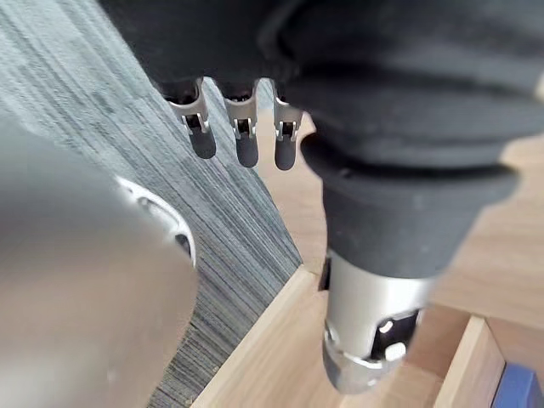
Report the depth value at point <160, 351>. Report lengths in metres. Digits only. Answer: 0.102
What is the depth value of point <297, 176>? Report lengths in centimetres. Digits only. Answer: 53.3
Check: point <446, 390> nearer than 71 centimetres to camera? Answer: yes
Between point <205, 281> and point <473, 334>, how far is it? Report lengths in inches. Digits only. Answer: 20.6
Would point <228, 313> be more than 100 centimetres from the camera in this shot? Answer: no
